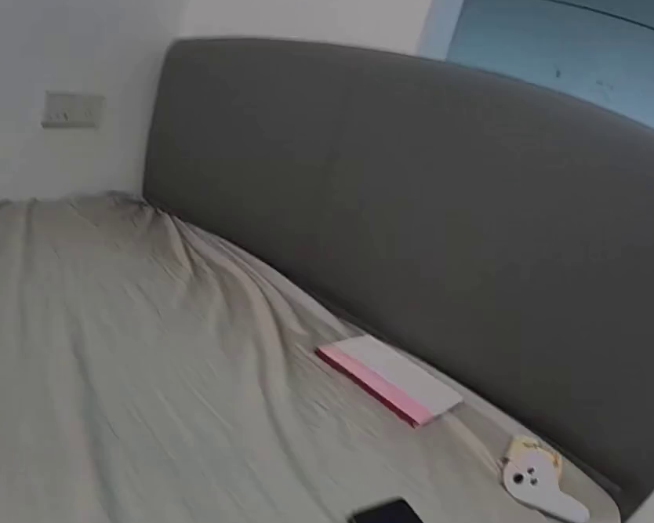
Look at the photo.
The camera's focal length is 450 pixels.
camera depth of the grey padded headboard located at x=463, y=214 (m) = 0.68
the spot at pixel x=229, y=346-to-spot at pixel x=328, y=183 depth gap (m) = 0.20
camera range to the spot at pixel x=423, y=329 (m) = 0.73
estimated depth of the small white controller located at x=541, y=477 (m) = 0.48
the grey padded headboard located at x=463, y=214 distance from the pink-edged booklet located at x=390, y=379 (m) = 0.28
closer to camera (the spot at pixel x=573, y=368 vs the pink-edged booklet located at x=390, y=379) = spot at pixel x=573, y=368
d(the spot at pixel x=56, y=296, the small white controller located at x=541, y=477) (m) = 0.76
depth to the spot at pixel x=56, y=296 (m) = 0.63
